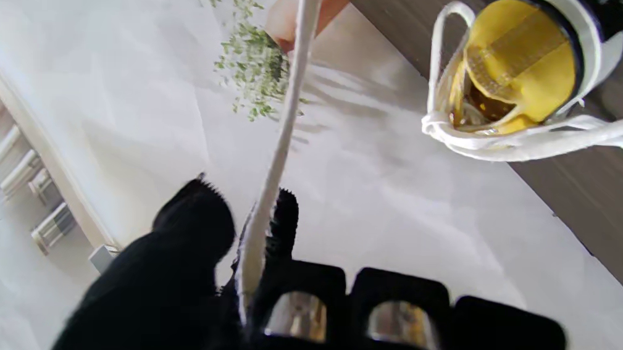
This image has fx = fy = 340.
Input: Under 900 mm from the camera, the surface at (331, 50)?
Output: yes
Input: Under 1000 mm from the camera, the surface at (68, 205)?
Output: yes
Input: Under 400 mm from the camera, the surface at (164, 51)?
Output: no
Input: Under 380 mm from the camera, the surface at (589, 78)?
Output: yes
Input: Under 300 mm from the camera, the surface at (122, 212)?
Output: no
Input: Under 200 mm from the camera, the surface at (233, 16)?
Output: no
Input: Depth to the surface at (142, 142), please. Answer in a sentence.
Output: The estimated depth of the surface at (142, 142) from the camera is 584 mm.
